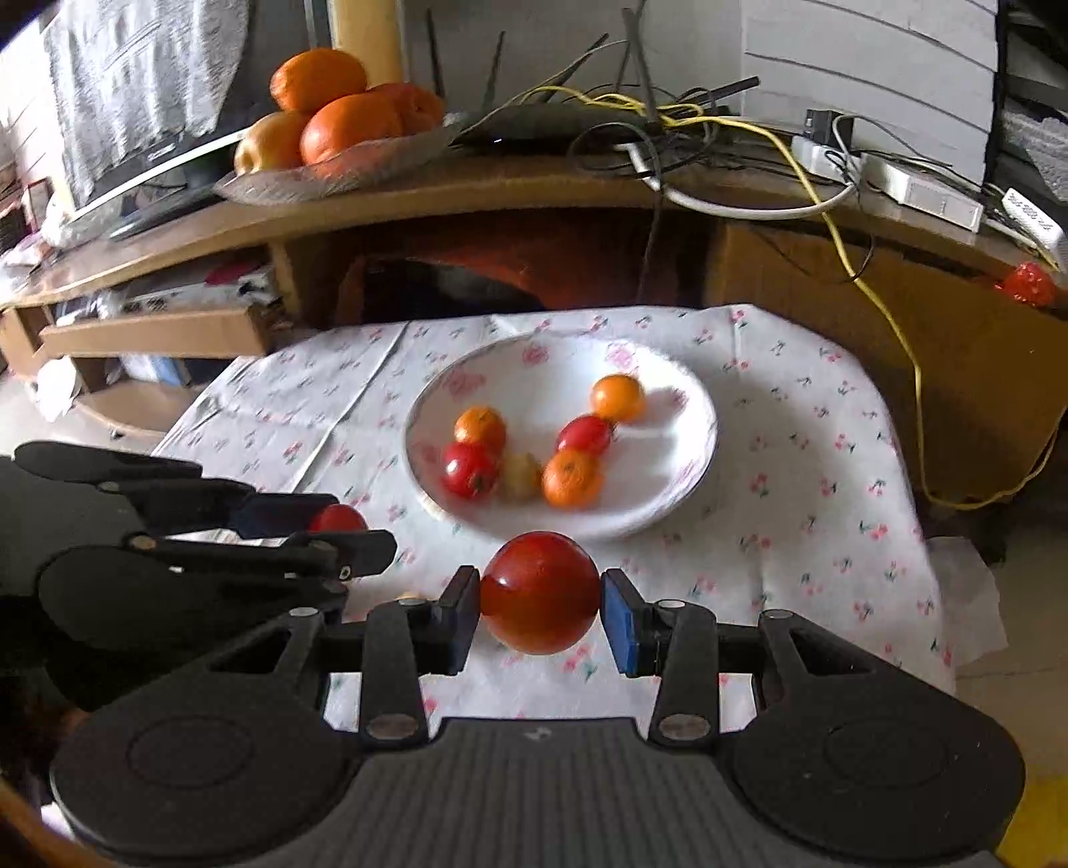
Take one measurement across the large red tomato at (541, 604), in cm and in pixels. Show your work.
Actual span ≈ 3.7 cm
Opposite edges: (541, 531), (541, 655)
Span in the image = 655 - 531 = 124 px
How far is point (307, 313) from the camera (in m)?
0.459
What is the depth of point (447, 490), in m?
0.270
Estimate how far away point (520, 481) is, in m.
0.268
